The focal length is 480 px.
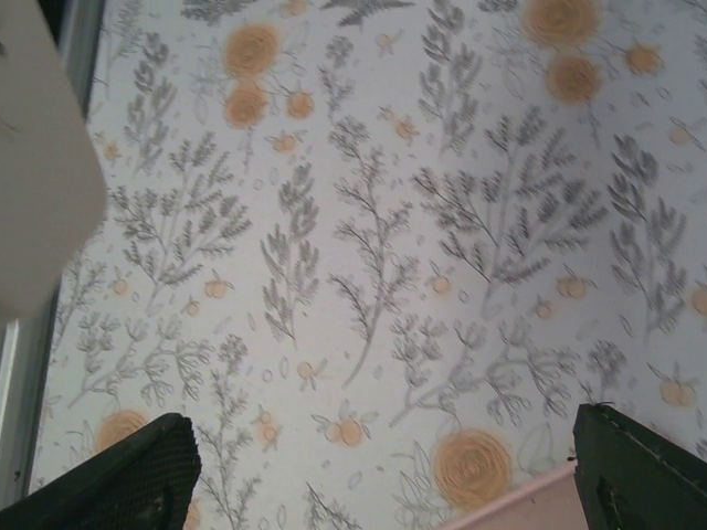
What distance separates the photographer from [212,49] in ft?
1.08

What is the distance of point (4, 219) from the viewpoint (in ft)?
0.29

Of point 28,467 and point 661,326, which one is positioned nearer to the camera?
point 661,326

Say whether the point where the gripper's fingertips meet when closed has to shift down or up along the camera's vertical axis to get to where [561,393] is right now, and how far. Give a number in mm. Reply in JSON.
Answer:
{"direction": "down", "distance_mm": 30}

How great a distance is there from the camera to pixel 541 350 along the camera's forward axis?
0.24 meters

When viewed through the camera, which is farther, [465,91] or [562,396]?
[465,91]

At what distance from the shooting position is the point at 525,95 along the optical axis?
0.27 meters

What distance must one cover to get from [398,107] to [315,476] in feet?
0.71

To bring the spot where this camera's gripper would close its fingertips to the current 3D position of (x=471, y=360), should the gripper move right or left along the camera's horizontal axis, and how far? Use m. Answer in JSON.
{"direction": "right", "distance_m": 0.055}

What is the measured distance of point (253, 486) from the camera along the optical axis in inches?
10.31

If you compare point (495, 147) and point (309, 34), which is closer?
point (495, 147)

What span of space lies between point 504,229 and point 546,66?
99 mm

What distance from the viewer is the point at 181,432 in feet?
0.31

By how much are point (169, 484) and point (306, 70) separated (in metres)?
0.27

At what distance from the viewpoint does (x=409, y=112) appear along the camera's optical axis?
0.926 feet

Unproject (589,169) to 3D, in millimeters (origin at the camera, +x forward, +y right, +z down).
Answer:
(249, 128, -52)

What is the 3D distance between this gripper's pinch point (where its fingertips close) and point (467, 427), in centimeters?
16.1

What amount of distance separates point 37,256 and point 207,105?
250mm

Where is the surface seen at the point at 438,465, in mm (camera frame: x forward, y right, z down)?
(239, 44, 103)

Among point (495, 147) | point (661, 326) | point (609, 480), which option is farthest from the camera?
point (495, 147)

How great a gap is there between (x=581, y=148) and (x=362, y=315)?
0.495 ft

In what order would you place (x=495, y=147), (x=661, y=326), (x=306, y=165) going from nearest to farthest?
1. (x=661, y=326)
2. (x=495, y=147)
3. (x=306, y=165)

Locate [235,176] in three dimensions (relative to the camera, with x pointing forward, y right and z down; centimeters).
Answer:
(30.4, -7.4, -5.6)

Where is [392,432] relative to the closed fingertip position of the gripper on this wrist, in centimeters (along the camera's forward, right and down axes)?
(15.4, 1.4, 5.3)

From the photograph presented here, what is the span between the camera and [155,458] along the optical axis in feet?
0.28

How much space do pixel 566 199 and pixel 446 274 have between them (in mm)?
76

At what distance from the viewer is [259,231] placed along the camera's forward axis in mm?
292
